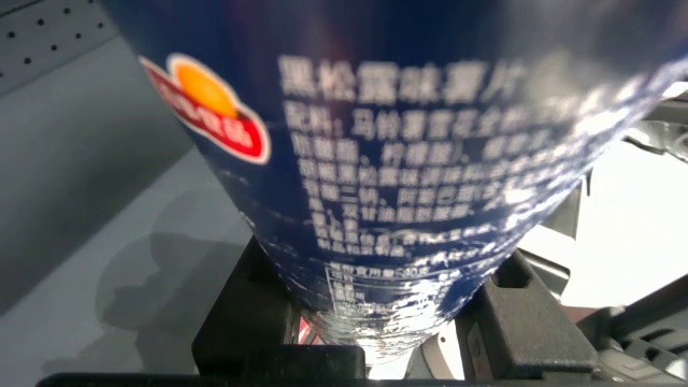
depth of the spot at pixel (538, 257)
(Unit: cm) It's roughly 35.3 cm from the lens.
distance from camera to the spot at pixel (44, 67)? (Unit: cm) I'd say 28.2 cm.
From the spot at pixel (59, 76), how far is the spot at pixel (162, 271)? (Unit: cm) approx 19.5 cm
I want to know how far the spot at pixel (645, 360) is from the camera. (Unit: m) 0.237 m or so.
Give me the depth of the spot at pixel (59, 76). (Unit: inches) The camera is 11.3 in from the spot at pixel (59, 76).
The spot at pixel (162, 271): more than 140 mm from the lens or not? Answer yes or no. Yes
